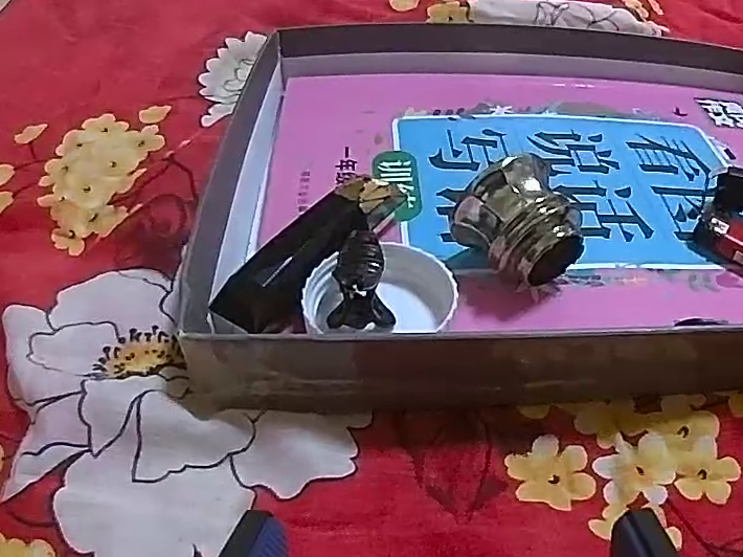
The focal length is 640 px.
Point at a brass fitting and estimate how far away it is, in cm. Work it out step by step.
Position in the image: (514, 231)
Endpoints: (476, 178), (566, 268)
Size in the image = √((566 - 476)² + (268 - 178)²) = 127 px
Actual size ≈ 4.5 cm
Distance from the camera = focal length × actual size / size in the image = 640 × 4.5 / 127 = 22.7 cm
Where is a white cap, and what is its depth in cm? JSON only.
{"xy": [423, 294], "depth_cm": 22.1}
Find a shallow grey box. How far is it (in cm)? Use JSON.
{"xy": [564, 360], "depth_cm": 19.3}
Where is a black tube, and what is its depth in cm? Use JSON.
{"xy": [302, 247], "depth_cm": 21.0}
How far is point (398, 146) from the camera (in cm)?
29.1
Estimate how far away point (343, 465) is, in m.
0.194
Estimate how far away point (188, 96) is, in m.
0.312
